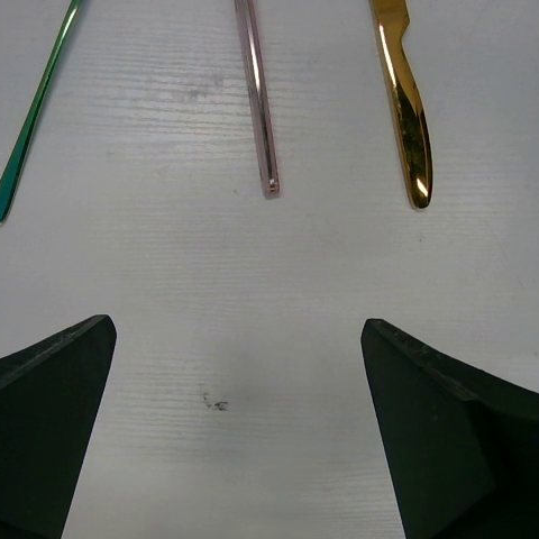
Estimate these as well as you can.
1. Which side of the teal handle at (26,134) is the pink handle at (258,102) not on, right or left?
left
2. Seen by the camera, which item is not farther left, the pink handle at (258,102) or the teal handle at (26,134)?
the pink handle
